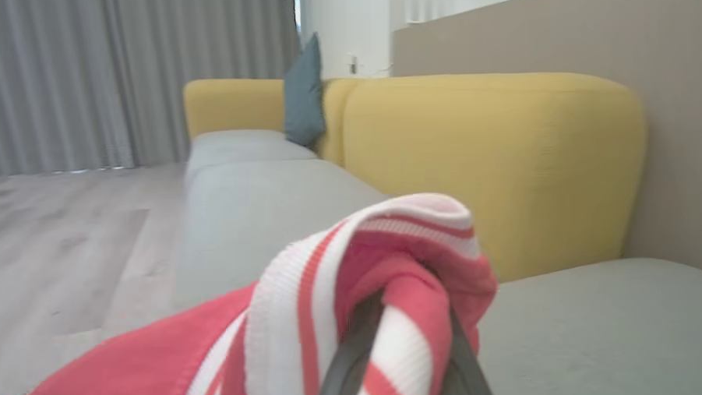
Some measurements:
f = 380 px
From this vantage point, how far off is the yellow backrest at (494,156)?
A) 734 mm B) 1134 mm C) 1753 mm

A

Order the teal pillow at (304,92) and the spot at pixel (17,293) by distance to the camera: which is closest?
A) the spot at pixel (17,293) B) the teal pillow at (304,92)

A

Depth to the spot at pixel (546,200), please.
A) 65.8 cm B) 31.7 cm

A

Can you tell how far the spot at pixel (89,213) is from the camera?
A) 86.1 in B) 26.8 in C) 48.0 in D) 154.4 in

A

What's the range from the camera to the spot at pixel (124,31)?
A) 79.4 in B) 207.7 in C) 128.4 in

C

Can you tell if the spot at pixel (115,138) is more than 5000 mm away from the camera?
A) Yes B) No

B

